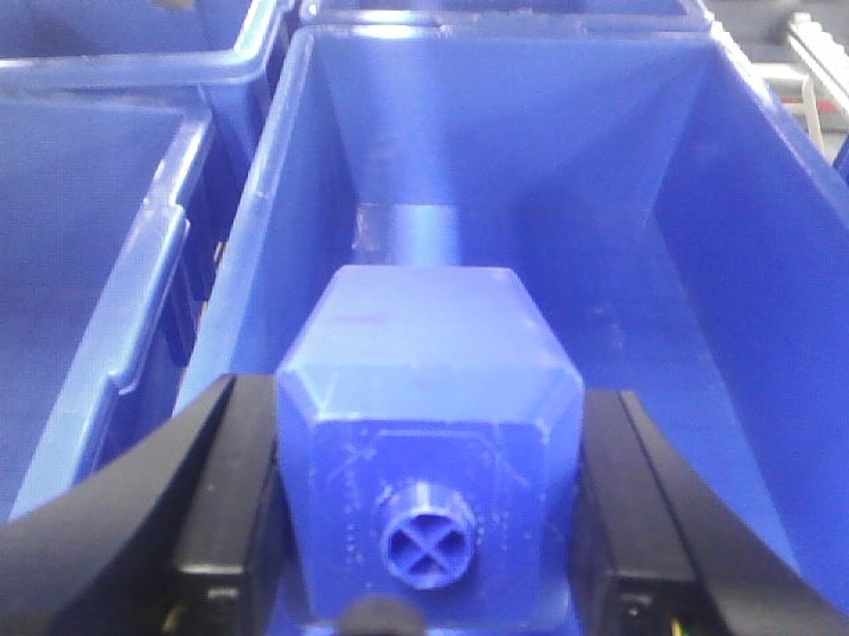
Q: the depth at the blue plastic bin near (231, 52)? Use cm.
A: 44.5 centimetres
